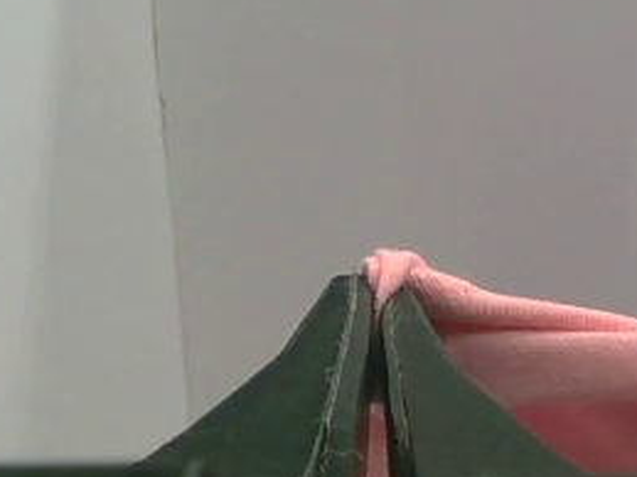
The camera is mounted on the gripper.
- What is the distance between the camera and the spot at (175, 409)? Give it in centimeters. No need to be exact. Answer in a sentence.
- The camera is separated from the spot at (175, 409) by 89 cm.
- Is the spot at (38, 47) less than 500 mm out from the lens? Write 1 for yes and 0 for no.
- 0
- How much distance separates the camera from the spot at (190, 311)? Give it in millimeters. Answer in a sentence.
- The z-distance from the camera to the spot at (190, 311) is 872 mm.
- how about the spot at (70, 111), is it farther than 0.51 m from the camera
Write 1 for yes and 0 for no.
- 1
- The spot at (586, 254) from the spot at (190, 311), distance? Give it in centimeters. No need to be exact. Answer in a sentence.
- The estimated distance from the spot at (190, 311) to the spot at (586, 254) is 35 cm.
